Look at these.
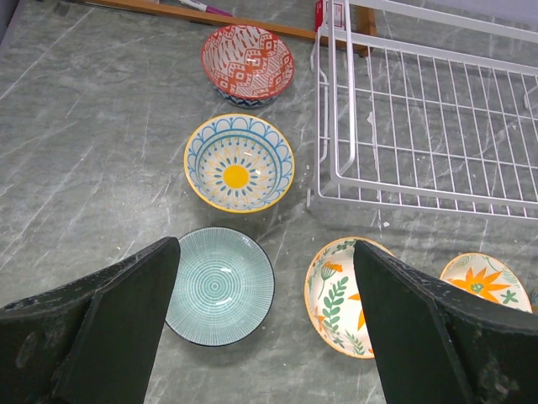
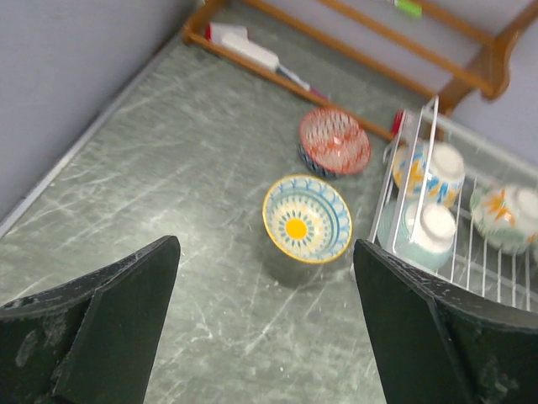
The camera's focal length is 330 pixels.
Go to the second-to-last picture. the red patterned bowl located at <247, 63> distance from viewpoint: 45.9 centimeters
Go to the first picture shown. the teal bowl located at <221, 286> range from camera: 35.6 centimeters
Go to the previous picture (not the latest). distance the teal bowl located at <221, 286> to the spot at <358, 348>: 15.5 centimeters
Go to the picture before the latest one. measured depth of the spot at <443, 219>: 45.6 centimeters
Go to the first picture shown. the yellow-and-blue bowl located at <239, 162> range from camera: 41.3 centimeters
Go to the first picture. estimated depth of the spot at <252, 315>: 32.2 centimeters
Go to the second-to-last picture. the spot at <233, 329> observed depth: 31.7 centimeters
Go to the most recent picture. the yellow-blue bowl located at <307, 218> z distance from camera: 47.3 centimeters
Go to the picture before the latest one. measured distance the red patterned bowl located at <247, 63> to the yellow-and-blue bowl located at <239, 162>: 15.1 centimeters
